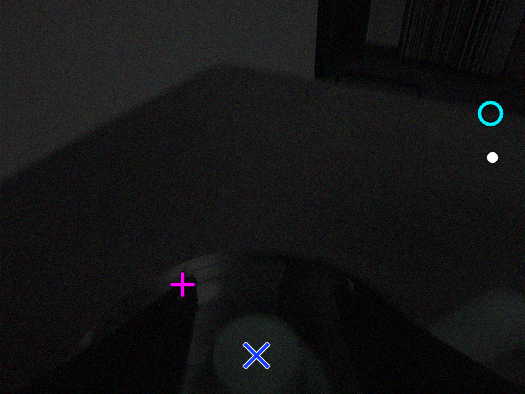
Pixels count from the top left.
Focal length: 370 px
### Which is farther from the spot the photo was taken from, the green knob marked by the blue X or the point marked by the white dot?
the point marked by the white dot

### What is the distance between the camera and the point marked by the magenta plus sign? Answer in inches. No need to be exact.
4 inches

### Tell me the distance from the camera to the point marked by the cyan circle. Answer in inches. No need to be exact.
25 inches

